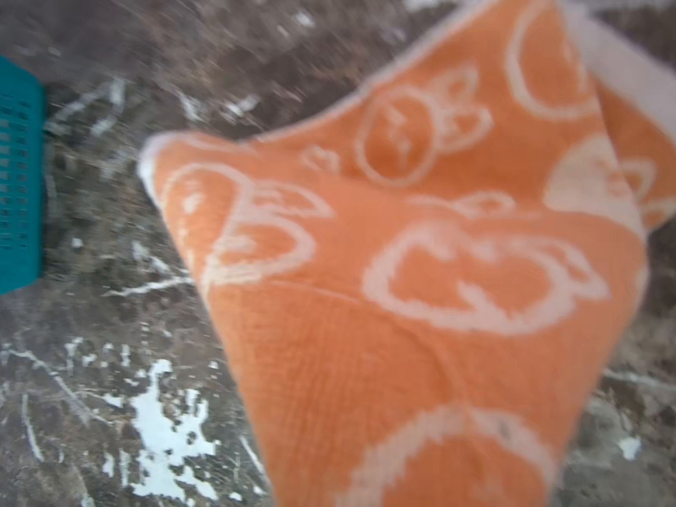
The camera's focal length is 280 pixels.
> Seen through the back of a slide of this image, which side holds the teal basket seen at <4, 127>, right or left? Return JSON.
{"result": "right"}
> Suppose the image is mirrored so that its left and right trade places. Is the orange towel seen at <534, 157> then on the right or left side? Return JSON.
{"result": "left"}
